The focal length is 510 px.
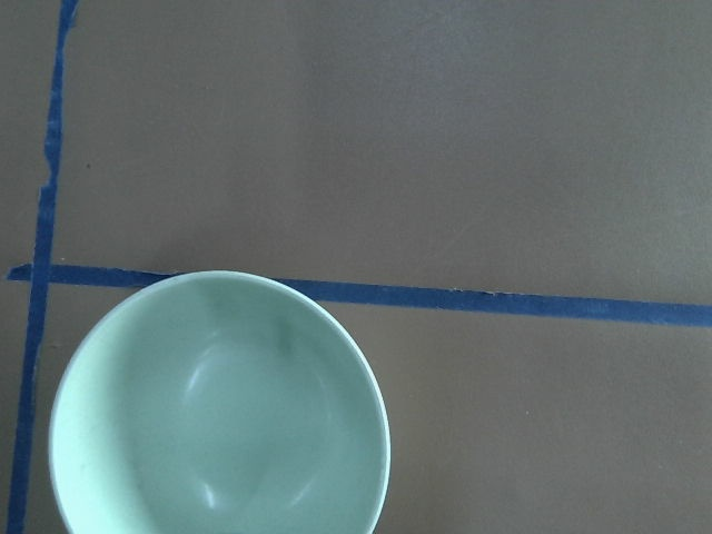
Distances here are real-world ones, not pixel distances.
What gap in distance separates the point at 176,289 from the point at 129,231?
0.075 metres

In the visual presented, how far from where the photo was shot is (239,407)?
249 millimetres

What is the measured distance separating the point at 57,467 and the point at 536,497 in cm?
20.9

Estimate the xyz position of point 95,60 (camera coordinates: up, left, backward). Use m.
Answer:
(0.109, 0.139, -0.272)

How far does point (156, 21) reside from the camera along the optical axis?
0.886ft

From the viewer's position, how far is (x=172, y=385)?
24.6 centimetres

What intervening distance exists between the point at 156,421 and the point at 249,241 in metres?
0.096

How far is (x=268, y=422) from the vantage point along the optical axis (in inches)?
9.79

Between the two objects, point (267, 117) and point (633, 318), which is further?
point (267, 117)

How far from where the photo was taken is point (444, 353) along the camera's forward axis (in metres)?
0.248

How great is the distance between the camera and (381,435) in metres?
0.208

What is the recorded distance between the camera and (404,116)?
256mm

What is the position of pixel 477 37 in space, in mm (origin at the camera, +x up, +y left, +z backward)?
(113, -60, -254)

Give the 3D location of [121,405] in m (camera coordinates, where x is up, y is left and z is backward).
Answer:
(-0.063, 0.106, -0.231)

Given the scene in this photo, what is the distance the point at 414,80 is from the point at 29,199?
0.689ft

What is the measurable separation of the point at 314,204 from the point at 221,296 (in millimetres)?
68

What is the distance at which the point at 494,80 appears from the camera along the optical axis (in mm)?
252

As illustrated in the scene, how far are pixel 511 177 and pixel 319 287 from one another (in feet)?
0.353

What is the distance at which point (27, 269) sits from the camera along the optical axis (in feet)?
0.883
